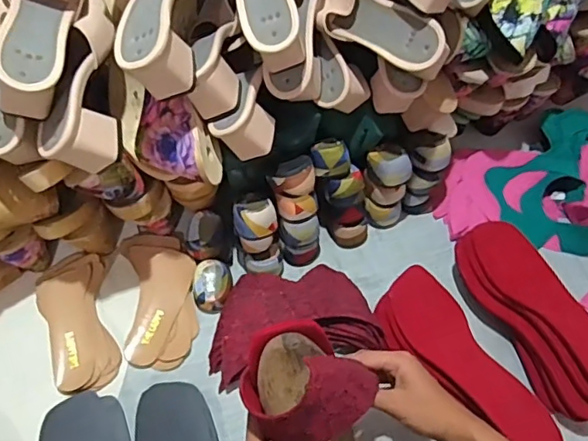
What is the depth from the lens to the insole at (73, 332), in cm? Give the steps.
Opposite edges: (72, 253), (92, 390)
Physical span across the view ≈ 17.5 cm
Span in the image = √((92 − 72)² + (390 − 253)²) = 138 px
Focal length ≈ 540 px
Distance from the camera = focal length × physical span / span in the image = 540 × 17.5 / 138 = 68.5 cm
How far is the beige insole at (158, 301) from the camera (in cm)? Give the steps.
Opposite edges: (156, 235), (162, 370)
Physical span across the view ≈ 17.9 cm
Span in the image = √((162 − 156)² + (370 − 235)²) = 135 px
Distance from the camera = focal length × physical span / span in the image = 540 × 17.9 / 135 = 71.6 cm
